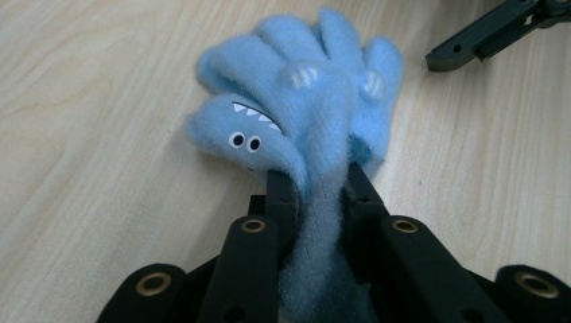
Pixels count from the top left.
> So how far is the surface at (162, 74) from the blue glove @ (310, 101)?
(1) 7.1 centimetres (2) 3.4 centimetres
(1) 7.1 centimetres
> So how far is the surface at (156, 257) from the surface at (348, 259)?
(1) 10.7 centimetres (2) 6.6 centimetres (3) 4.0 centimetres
(2) 6.6 centimetres
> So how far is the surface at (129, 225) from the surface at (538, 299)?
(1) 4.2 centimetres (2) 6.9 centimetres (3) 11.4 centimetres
(3) 11.4 centimetres
